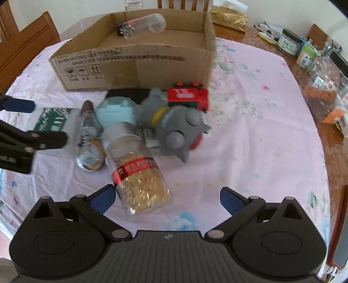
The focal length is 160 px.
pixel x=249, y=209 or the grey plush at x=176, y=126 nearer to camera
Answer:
pixel x=249, y=209
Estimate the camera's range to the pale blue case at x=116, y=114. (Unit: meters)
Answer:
0.181 meters
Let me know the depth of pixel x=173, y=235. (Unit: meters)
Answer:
0.056 meters
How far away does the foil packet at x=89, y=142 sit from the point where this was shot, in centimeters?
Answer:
15.9 centimeters
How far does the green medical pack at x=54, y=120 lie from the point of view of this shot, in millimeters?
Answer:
157 millimeters
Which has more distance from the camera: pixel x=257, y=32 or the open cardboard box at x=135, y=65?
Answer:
pixel x=257, y=32
